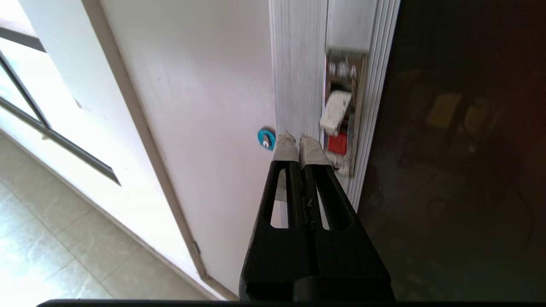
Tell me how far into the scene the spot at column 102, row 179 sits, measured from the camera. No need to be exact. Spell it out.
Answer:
one hundred fifty-two centimetres
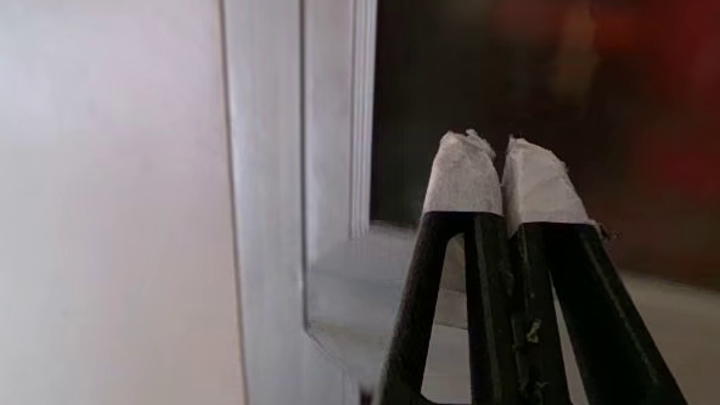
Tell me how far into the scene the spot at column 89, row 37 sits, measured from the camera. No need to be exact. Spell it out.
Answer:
sixty-eight centimetres
